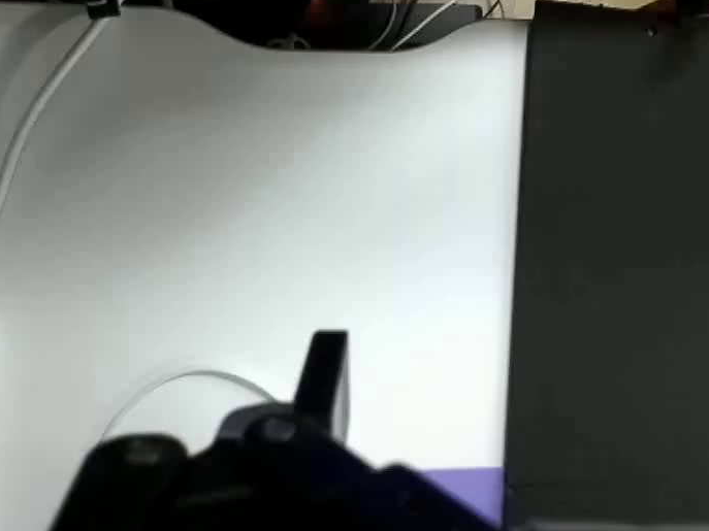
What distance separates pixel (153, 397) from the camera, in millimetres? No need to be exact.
Approx. 649 millimetres
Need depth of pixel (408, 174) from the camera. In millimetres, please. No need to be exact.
Approx. 658 millimetres
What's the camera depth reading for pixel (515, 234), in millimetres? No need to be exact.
Approx. 676 millimetres
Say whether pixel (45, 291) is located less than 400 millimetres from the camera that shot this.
No
